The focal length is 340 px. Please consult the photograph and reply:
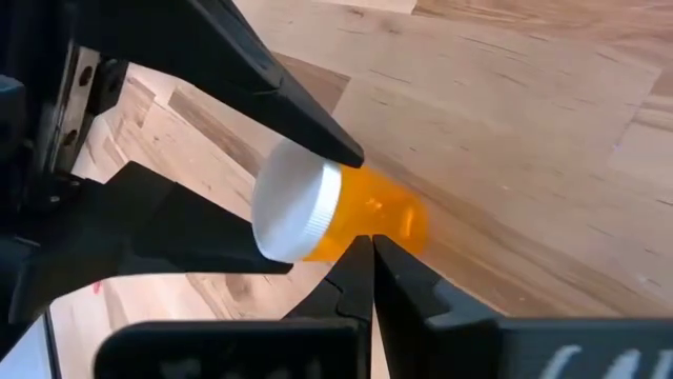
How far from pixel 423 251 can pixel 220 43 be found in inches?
4.56

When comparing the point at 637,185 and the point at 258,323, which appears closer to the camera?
the point at 258,323

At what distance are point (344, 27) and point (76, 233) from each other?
183mm

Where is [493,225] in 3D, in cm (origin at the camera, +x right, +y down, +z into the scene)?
(6.2, 1.5, 14.0)

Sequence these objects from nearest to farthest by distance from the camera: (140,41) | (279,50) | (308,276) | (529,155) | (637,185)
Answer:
1. (140,41)
2. (637,185)
3. (529,155)
4. (308,276)
5. (279,50)

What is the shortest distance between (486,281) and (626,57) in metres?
0.098

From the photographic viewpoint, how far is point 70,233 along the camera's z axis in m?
0.108

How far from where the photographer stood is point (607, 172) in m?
0.121

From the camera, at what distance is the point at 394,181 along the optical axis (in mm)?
172

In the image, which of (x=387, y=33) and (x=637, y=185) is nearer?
(x=637, y=185)

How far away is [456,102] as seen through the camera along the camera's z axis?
0.530ft

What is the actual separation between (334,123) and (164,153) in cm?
27.9

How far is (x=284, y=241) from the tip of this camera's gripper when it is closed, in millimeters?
32

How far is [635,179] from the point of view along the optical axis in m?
0.116

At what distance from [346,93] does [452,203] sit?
0.313 feet

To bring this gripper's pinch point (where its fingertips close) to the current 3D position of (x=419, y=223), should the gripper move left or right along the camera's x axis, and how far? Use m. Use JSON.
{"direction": "right", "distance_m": 0.023}

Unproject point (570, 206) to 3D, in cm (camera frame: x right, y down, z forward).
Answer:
(8.4, 0.6, 12.6)

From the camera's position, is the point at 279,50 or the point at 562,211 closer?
the point at 562,211

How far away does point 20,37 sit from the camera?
85 mm

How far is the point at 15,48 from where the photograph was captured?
0.086 m

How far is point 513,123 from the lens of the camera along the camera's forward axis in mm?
144

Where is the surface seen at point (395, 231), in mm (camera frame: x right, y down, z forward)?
(21, 17, 139)

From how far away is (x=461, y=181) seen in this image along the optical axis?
152mm

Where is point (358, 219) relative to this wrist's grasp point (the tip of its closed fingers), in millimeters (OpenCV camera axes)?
(-5, -8, 14)

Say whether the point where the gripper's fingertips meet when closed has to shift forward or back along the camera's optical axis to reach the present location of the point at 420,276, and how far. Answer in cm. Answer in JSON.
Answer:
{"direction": "back", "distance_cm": 3.4}

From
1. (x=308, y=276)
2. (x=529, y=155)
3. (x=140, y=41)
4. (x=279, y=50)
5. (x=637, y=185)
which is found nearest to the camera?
(x=140, y=41)

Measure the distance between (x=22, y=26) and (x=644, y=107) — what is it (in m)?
0.189
